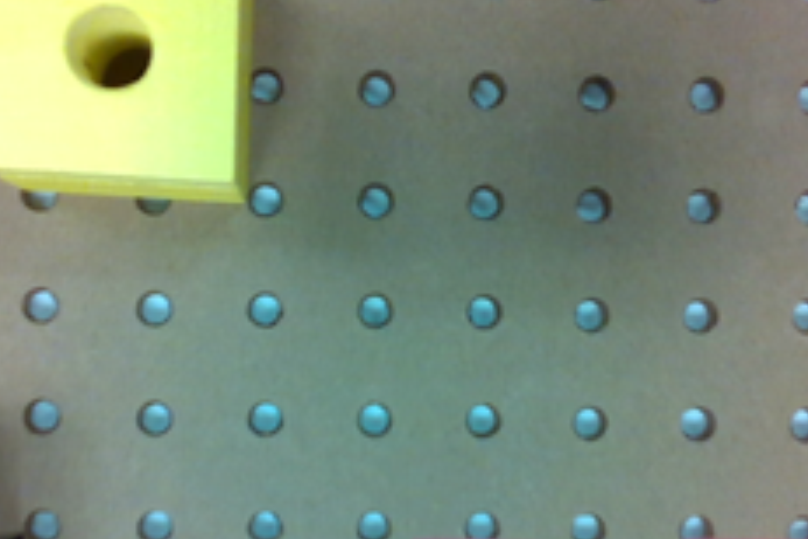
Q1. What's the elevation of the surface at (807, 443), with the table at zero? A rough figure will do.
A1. The surface at (807, 443) is 0 inches above the table.

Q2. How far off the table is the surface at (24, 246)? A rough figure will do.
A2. The surface at (24, 246) is 0 inches above the table.

